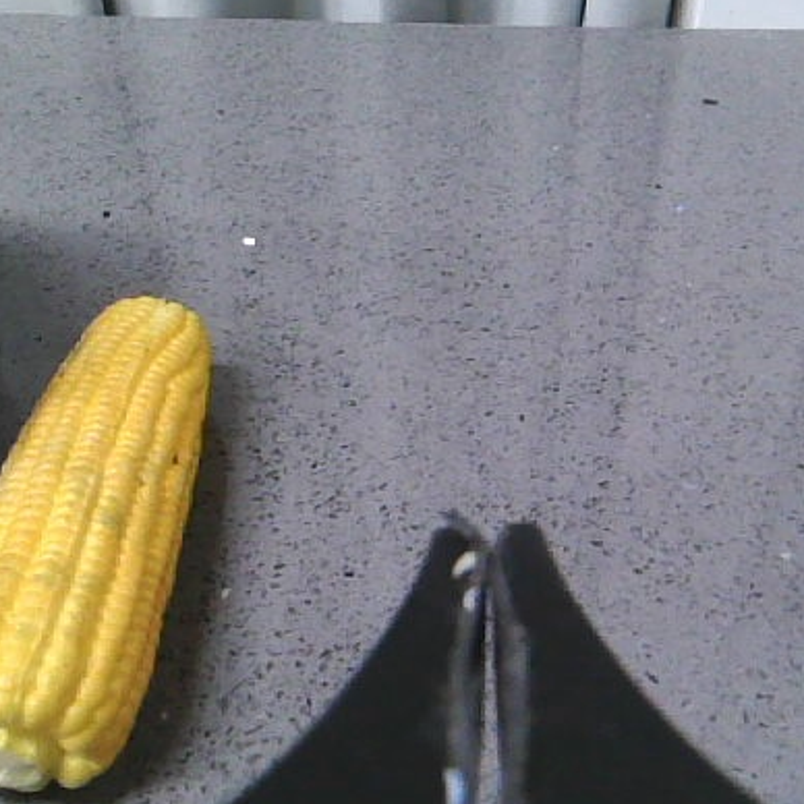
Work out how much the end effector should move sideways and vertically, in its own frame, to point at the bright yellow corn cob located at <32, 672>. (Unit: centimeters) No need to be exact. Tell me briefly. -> Move the gripper 10 centimeters left and 8 centimeters down.
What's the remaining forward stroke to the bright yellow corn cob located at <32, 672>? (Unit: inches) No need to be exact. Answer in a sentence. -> Moving straight along its axis, the tool tip reaches the level of the bright yellow corn cob located at <32, 672> after 3 inches.
